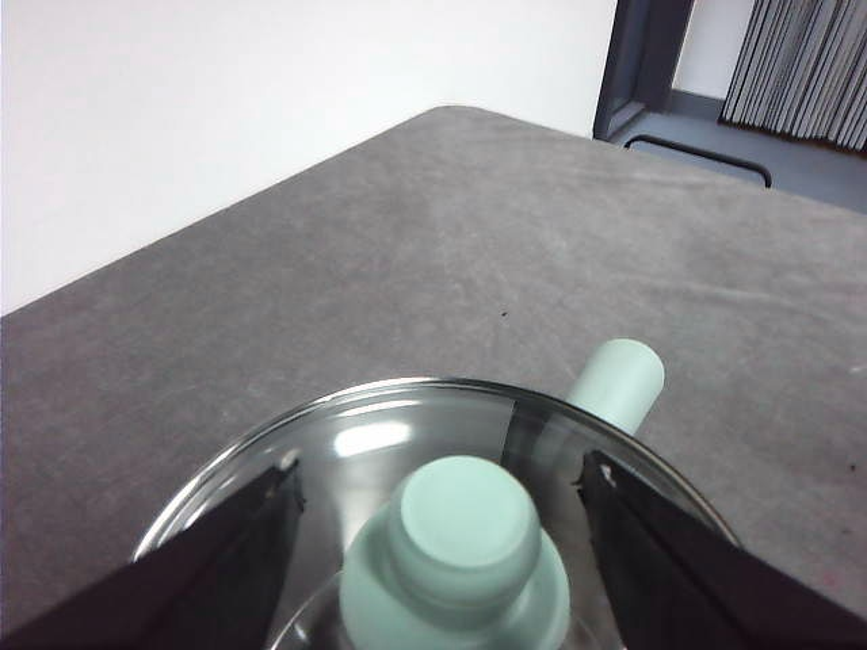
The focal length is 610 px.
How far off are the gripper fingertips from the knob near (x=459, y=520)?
The distance from the fingertips to the knob near (x=459, y=520) is 0.009 m.
